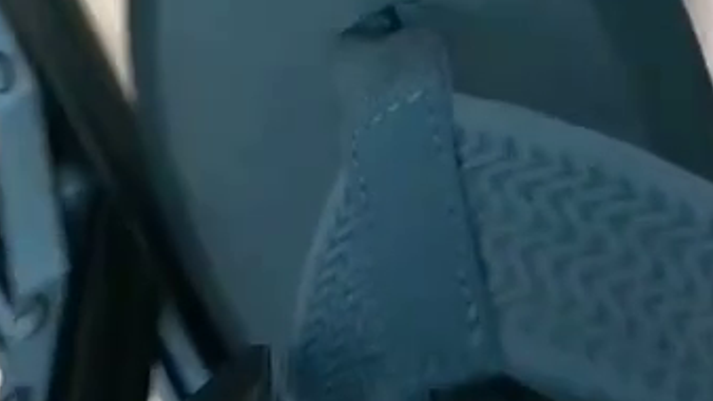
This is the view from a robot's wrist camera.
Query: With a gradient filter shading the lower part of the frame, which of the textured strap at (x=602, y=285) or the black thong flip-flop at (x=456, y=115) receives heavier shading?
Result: the textured strap
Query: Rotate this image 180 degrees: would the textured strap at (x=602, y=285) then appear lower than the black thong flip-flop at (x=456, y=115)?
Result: no
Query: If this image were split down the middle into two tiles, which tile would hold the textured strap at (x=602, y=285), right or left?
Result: right
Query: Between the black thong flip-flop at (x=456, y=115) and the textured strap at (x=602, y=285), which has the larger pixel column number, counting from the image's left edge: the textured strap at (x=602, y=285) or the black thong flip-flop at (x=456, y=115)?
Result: the textured strap
